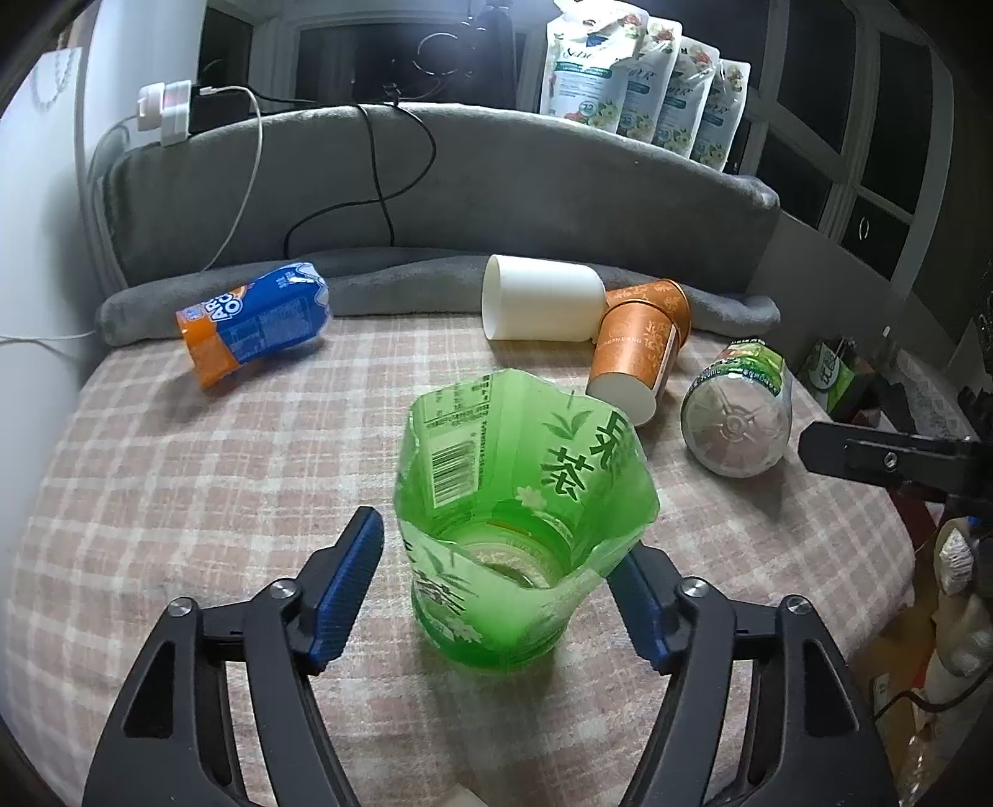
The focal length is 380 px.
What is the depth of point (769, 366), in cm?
21.3
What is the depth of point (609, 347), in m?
0.261
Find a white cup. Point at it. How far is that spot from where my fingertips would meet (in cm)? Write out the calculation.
Where the fingertips would meet: pixel (489, 513), depth: about 13.1 cm
White cup: pixel (546, 301), depth: about 29.3 cm
Ahead = object depth - fingertip depth = 29.3 - 13.1 = 16.2 cm
Right of the fingertips: about 4.5 cm
Down from the fingertips: about -12.4 cm
Distance = sqrt(ahead^2 + right^2 + down^2) = sqrt(16.2^2 + 4.5^2 + (-12.4)^2) = 20.9 cm
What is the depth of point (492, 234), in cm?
35.2
